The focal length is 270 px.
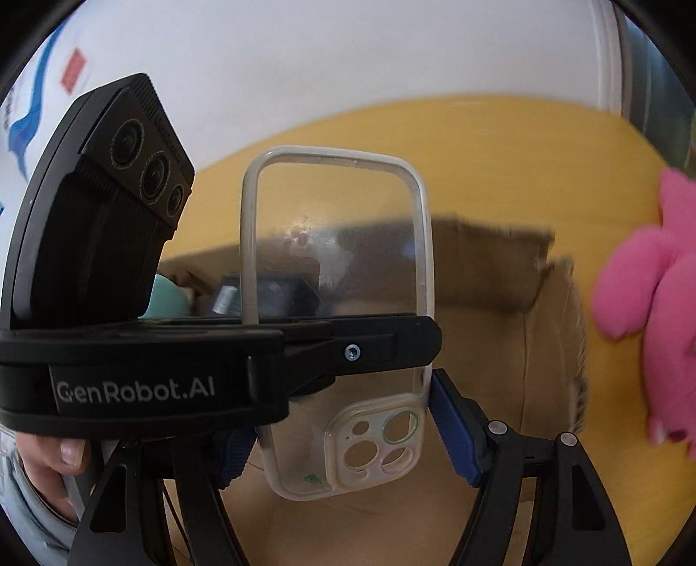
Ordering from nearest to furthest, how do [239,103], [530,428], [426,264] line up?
[426,264]
[530,428]
[239,103]

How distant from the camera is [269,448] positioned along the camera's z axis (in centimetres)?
9.6

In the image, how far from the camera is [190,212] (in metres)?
0.59

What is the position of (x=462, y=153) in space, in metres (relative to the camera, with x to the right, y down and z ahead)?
(0.171, -0.219, 0.329)

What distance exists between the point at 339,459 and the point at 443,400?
0.173ft

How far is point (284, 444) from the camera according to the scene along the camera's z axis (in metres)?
0.10

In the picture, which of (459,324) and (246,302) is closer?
(246,302)

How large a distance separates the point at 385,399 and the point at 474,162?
1.150 feet

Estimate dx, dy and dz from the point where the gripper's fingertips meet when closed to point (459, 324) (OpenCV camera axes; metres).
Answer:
(0.089, -0.017, 0.074)

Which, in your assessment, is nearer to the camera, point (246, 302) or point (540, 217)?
point (246, 302)

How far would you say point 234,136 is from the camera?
62.8 centimetres

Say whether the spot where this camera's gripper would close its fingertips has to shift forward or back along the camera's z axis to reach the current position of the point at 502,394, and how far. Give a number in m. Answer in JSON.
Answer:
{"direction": "forward", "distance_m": 0.036}

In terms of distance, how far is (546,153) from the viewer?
10.83 inches

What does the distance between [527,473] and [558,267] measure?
0.501 feet

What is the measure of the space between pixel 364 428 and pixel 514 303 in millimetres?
157

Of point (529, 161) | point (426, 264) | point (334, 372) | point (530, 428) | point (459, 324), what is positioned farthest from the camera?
point (529, 161)

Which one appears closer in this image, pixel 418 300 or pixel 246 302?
pixel 246 302

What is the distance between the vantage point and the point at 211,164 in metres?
0.73

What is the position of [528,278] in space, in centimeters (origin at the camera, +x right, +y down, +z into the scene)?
(13.3, -1.6, 16.5)

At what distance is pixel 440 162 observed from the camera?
0.33 metres

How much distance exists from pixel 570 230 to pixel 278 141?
0.67m

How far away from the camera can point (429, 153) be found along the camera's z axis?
35.1 centimetres

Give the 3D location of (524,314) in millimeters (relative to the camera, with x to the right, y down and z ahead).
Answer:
(145, 11, 186)

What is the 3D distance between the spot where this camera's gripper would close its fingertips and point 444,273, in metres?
0.11

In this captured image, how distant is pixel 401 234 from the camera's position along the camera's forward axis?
0.12 metres

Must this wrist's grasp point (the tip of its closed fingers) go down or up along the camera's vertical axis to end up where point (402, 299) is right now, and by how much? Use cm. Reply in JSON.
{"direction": "up", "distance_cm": 3.7}

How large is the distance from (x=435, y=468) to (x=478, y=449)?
117 millimetres
